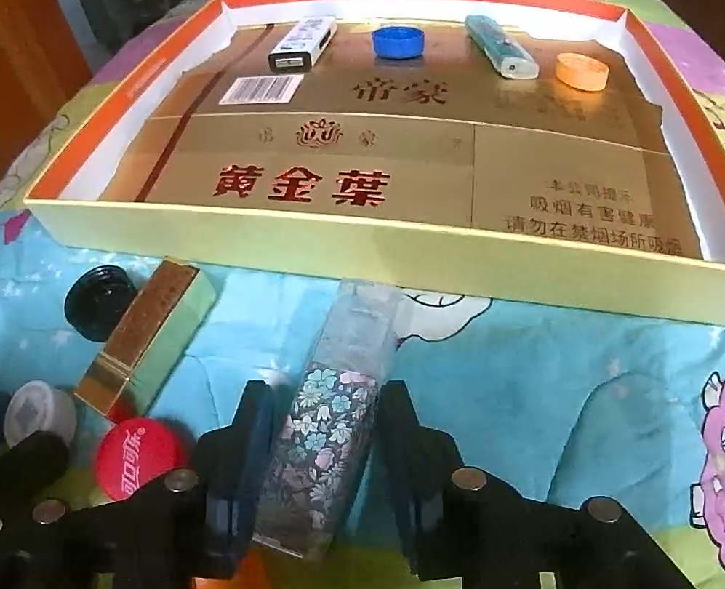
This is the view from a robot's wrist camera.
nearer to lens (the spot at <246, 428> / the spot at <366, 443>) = spot at <246, 428>
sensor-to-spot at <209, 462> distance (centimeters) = 8
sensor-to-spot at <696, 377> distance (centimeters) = 12
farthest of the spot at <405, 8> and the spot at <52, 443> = spot at <405, 8>
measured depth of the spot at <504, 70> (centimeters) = 21
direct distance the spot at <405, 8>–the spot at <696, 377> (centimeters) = 28
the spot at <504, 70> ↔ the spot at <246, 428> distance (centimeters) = 21
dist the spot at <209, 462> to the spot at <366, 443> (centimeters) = 5
